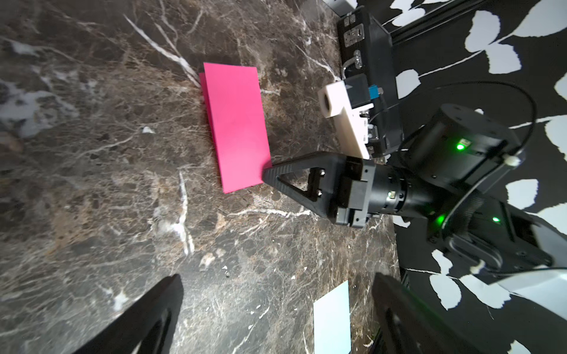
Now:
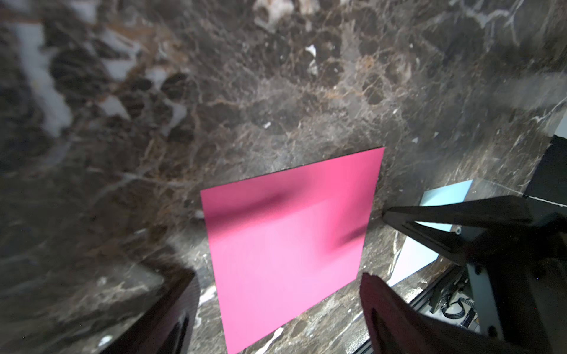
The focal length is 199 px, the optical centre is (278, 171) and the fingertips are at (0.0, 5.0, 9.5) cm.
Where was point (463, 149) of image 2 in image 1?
[329, 266]
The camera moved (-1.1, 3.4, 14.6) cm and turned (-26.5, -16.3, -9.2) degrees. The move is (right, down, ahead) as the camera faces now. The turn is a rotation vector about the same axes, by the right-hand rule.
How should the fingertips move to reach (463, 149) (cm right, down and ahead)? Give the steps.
In image 1: (329, 266)
Lens distortion: small
With the camera's turn undone = (329, 266) rotated by (26.5, 16.3, 9.2) degrees = (377, 183)
Parallax in x = 377 - 463 = -86 px
Pixels from centre = 377 - 278 = 99 px
Depth = (focal length * move right - pixels from centre * move ahead) / parallax = (199 * (-1.1) - 99 * 14.6) / (-86) = (-218.9 - 1445.4) / (-86) = -1664.3 / (-86) = 19.4 cm
Right of the camera ≈ 18.2 cm
Down from the camera ≈ -2.0 cm
Offset = (right, down, depth) - fingertips = (18.2, -2.0, 19.4) - (0.0, 5.0, 9.5) = (18.2, -7.0, 9.9) cm
Between the fingers? no
